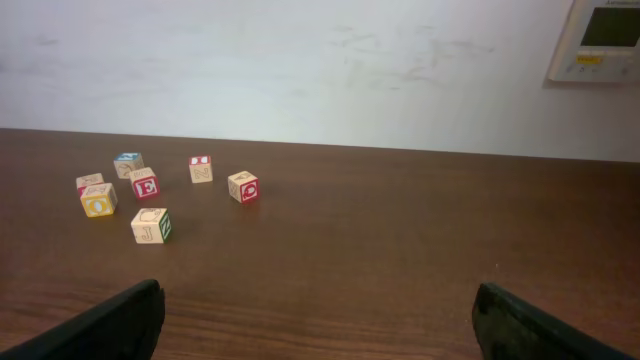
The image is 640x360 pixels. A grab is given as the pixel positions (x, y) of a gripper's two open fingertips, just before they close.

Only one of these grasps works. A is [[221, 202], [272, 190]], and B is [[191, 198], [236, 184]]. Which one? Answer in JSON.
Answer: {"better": "A", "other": "slips"}

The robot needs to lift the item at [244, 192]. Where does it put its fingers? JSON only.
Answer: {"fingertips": [[222, 194], [266, 190]]}

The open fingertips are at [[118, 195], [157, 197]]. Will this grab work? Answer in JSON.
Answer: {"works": false, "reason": "slips"}

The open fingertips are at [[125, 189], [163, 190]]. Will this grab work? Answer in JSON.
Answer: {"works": true}

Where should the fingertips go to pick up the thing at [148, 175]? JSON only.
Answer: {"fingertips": [[124, 193], [164, 182]]}

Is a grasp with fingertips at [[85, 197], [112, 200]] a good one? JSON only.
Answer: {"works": false, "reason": "too_narrow"}

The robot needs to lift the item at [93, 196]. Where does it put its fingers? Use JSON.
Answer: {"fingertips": [[73, 206], [122, 192]]}

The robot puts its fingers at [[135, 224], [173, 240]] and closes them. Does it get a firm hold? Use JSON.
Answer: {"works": true}

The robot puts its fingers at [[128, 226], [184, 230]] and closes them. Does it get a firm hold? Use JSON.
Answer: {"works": true}

